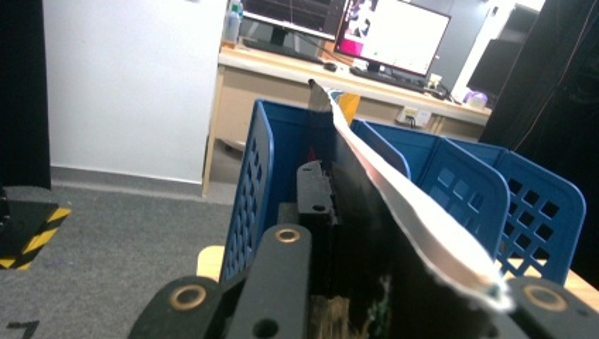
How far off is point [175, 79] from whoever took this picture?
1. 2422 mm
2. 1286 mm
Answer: 2.
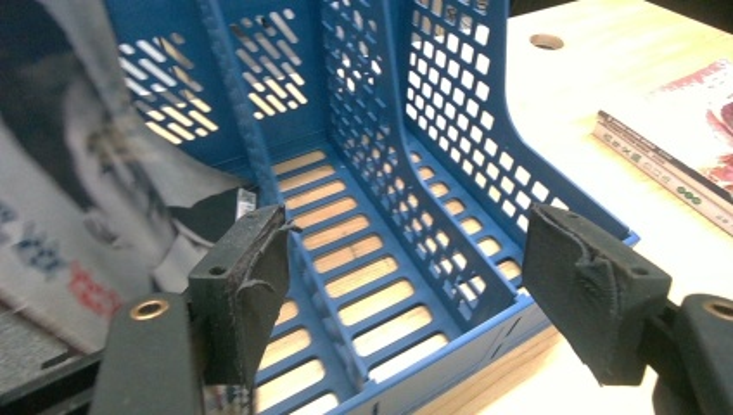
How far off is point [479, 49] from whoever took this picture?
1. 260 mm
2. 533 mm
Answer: 1.
